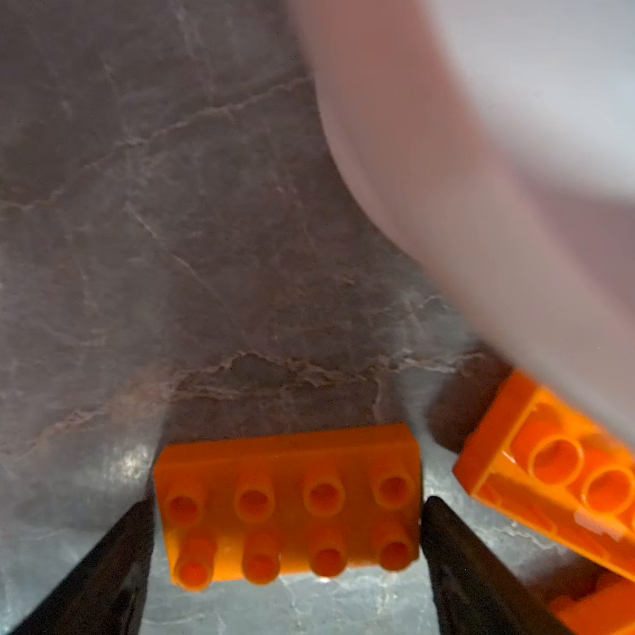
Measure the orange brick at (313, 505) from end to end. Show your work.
Real size ~ 6.1 cm
Opposite edges: (162, 520), (420, 495)
Apparent size = sqrt((420 - 162)**2 + (520 - 495)**2) = 259 px
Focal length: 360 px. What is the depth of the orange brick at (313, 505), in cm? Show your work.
Depth = focal length * real size / apparent size = 360 * 6.1 / 259 = 8.5 cm
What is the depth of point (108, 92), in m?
0.078
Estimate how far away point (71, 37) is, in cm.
7.6
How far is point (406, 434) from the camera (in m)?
0.089
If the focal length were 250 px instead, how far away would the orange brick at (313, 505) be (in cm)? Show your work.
Depth = focal length * real size / apparent size = 250 * 6.1 / 259 = 5.9 cm
